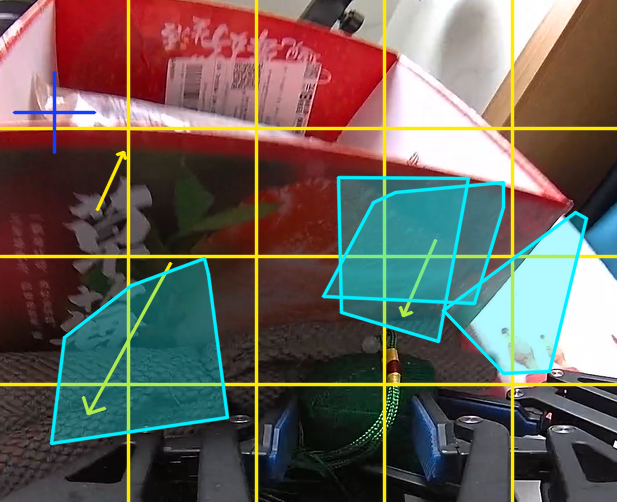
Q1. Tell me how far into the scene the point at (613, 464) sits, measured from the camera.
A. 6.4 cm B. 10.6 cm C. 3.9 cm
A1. A. 6.4 cm

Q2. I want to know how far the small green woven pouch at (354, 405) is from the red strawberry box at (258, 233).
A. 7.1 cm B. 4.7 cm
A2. A. 7.1 cm

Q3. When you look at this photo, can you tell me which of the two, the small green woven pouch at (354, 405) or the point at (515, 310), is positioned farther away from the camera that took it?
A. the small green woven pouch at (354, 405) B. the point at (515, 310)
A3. B. the point at (515, 310)

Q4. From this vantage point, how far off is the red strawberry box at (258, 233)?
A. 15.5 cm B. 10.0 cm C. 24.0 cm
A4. A. 15.5 cm

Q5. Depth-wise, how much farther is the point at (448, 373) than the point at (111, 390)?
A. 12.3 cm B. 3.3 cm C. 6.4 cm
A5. C. 6.4 cm

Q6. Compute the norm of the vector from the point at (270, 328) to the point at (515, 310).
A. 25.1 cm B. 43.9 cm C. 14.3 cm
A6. A. 25.1 cm

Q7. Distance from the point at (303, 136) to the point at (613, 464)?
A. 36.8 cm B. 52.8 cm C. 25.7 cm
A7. A. 36.8 cm

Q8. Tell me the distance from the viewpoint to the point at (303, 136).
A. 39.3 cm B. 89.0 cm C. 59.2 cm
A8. A. 39.3 cm

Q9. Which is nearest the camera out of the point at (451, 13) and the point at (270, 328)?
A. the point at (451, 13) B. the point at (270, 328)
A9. B. the point at (270, 328)

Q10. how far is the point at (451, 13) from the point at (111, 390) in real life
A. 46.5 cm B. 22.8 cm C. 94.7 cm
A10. C. 94.7 cm

